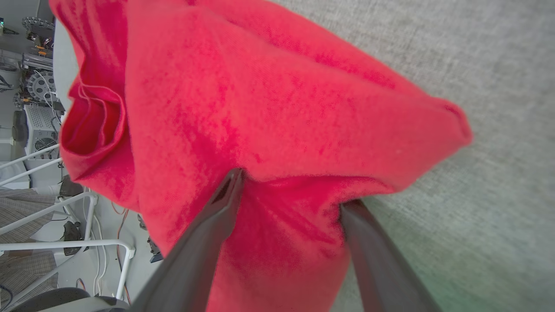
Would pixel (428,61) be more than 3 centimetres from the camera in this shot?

yes

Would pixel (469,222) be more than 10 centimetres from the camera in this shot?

no

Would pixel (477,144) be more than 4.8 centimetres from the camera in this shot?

yes

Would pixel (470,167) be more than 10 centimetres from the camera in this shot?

no

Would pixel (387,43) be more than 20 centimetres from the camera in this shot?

no

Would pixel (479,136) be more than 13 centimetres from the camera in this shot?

no

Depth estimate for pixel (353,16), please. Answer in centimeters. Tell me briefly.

The range from the camera to pixel (353,16) is 8.0 centimetres.

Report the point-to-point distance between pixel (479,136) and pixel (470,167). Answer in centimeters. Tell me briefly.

Straight-line distance, pixel (479,136) to pixel (470,167): 1.0 centimetres.

